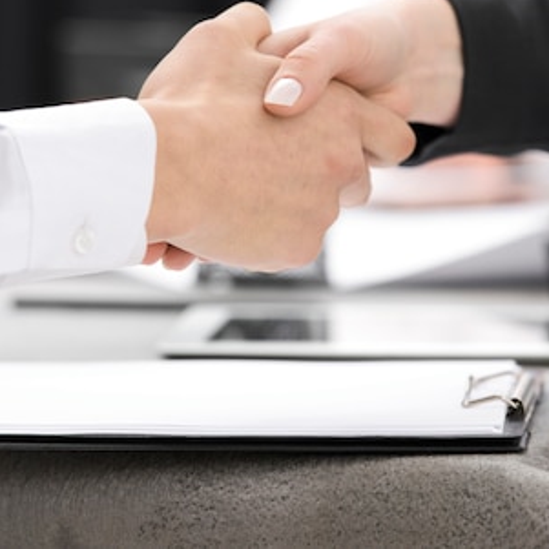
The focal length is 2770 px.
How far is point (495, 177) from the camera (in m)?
1.788
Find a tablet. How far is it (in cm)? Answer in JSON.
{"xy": [416, 332], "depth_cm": 137.0}
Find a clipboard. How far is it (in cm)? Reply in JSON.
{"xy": [172, 409], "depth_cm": 114.2}
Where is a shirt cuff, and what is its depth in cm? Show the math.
Pixel: (86, 183)
Edge pixels: (86, 103), (86, 272)
Apparent span = 272 − 103 = 169 px
Physical span ≈ 7.2 cm
Distance from the camera = focal length × physical span / apparent span = 2770 × 7.2 / 169 = 118.0 cm
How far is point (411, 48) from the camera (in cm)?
133.6
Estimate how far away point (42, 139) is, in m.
1.161
